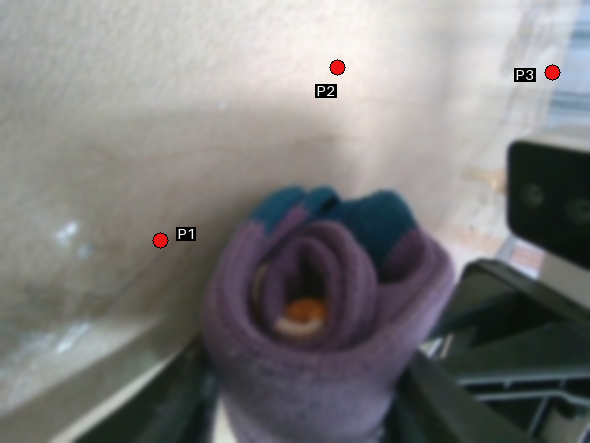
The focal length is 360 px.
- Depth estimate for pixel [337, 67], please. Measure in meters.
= 0.110
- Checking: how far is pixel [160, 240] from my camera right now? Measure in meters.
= 0.083
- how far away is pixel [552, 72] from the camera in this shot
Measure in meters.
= 0.354
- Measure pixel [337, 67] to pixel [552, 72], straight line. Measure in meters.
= 0.360
